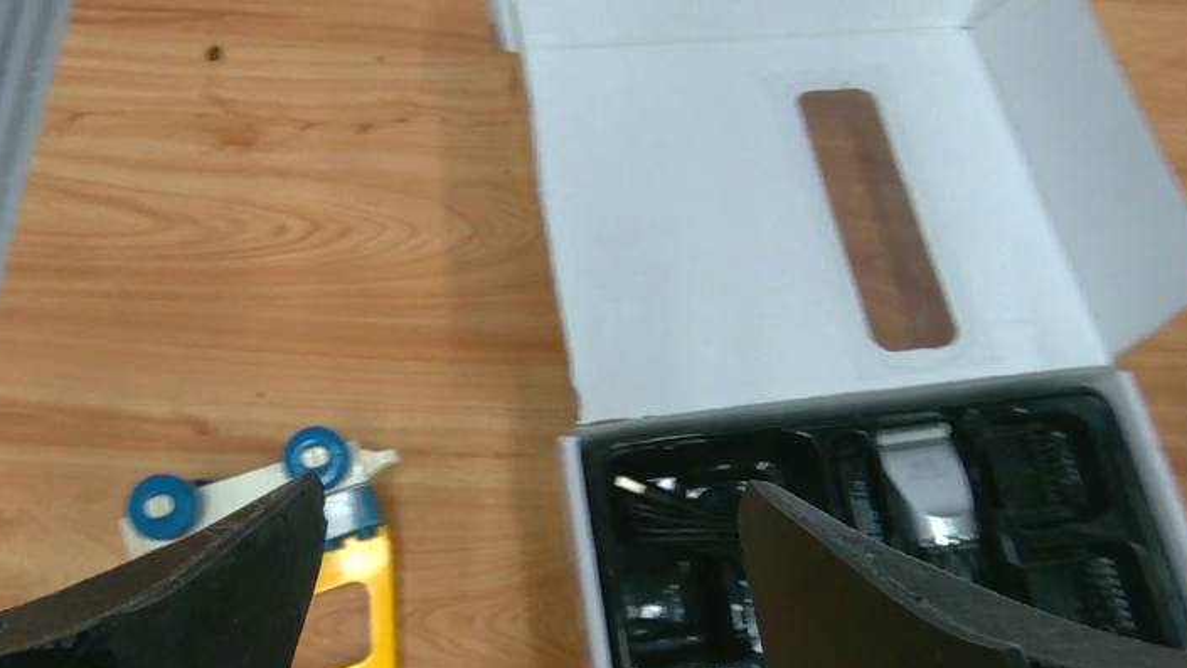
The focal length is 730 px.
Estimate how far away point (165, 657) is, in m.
0.084
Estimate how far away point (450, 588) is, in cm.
34.9
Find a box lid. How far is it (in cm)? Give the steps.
Location: (711, 307)
Opposite edges: (544, 212), (1154, 143)
Size in pixels = sqrt((1154 - 544)^2 + (212 - 143)^2) = 614 px
Actual size: about 27.0 cm
Depth = focal length * actual size / size in pixels = 730 * 27.0 / 614 = 32.1 cm
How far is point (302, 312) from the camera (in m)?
0.381
